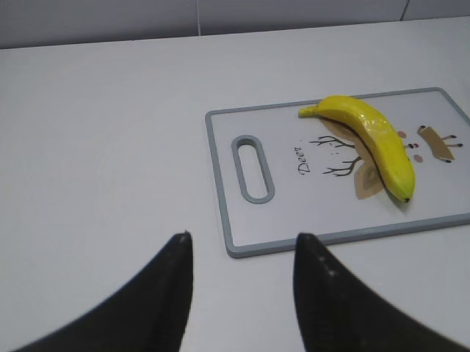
Prompt: What is the distance between the camera and the handle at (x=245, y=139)? No need to be exact.
Response: 48 cm, roughly.

Prompt: Would the tool's pointing direction hit within 4 cm of the handle?
Response: No

